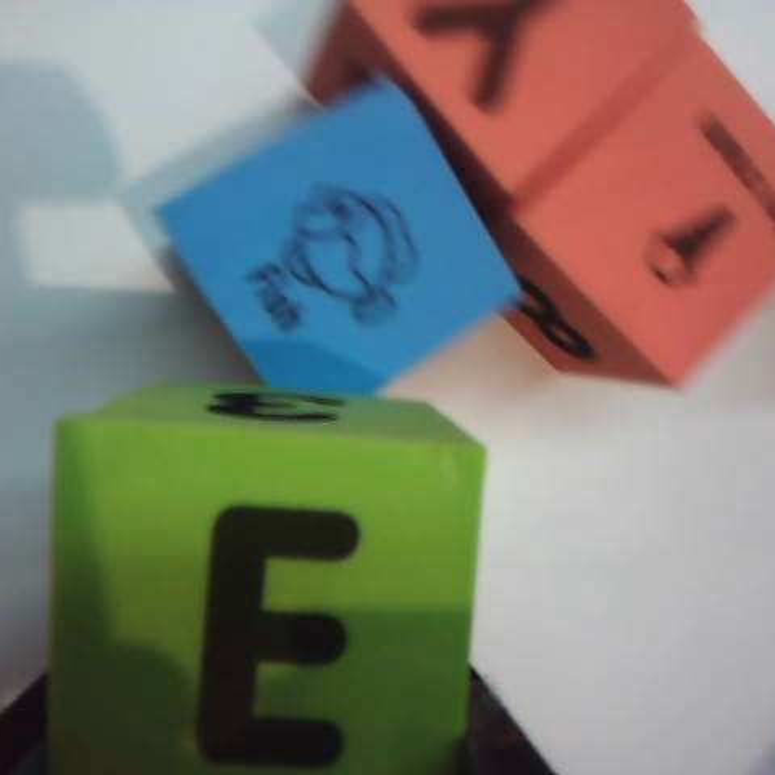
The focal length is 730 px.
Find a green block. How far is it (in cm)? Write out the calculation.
Location: (267, 598)
Endpoints: (52, 578), (475, 587)
Apparent size = √((475 − 52)² + (587 − 578)²) = 423 px
True size ≈ 4.6 cm
Distance from the camera = focal length × true size ÷ apparent size = 730 × 4.6 ÷ 423 = 7.9 cm
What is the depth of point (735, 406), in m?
0.204
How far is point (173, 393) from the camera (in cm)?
10.8
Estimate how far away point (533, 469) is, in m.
0.196
